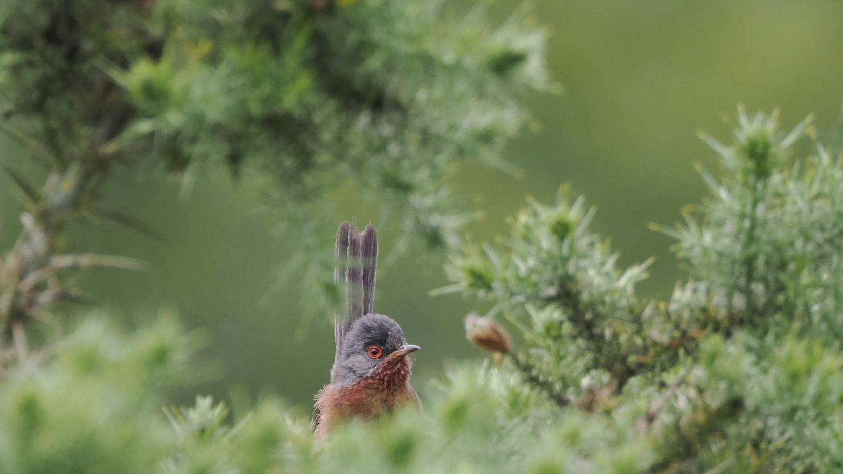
So how far is the bird located at (363, 343) from the spot at pixel (569, 301)? Spell it out.

two hundred forty-seven millimetres

Is the spot at pixel (400, 61) more remote from the camera than the bird? (yes/no)

no

The spot at pixel (569, 301) is how far from the camera? Spell it out.

three hundred forty-eight millimetres

Distance of the spot at pixel (387, 39) from camera < 900 millimetres? (yes/no)

yes

Checking: how far is the spot at pixel (162, 100) from my camera right now? Spell it out.

three hundred seventy-three millimetres

